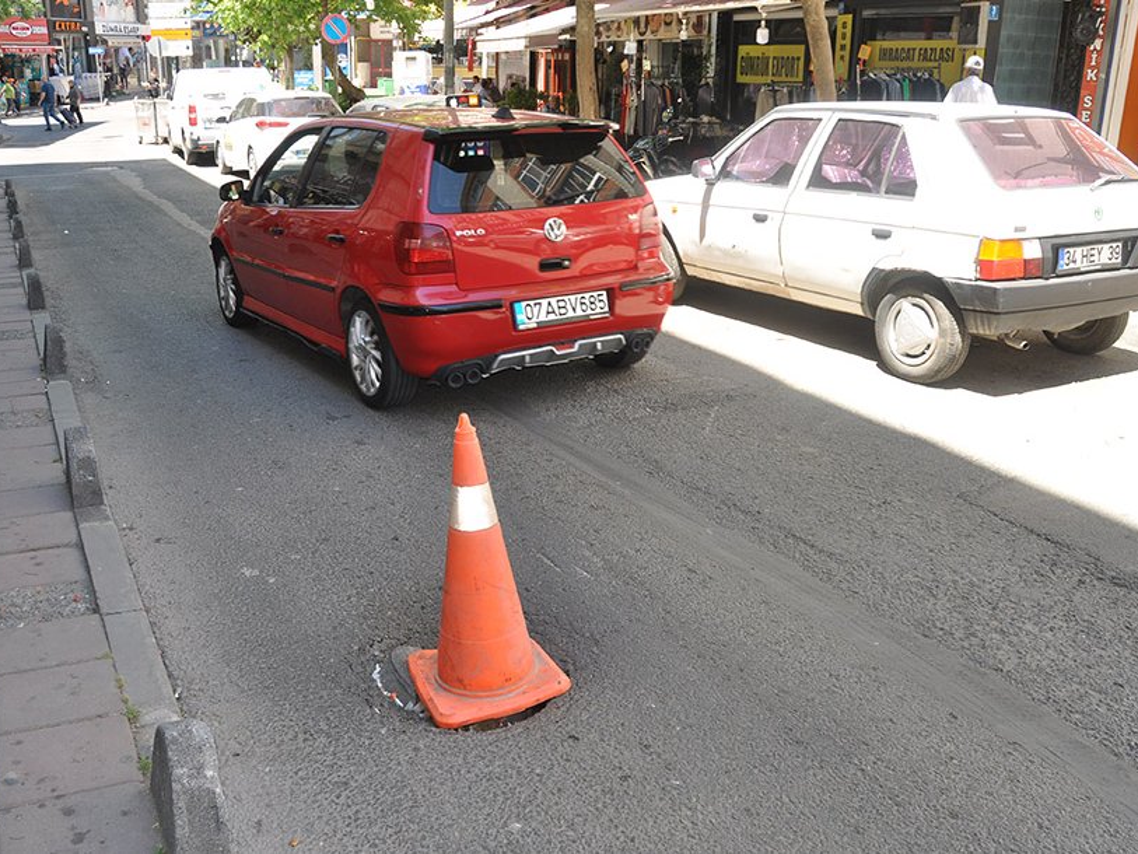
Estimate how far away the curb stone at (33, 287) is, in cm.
939.1
